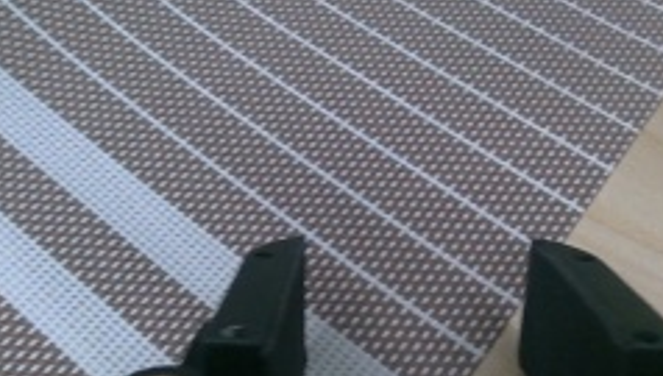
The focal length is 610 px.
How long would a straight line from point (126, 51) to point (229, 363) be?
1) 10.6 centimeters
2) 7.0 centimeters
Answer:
1)
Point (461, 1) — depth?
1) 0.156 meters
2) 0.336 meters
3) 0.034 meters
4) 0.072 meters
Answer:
1)
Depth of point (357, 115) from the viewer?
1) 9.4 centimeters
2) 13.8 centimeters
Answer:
2)
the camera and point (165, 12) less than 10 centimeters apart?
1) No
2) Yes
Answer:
1)
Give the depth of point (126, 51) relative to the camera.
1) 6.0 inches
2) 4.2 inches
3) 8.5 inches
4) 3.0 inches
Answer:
1)
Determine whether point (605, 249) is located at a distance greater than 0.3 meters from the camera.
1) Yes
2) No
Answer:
2)
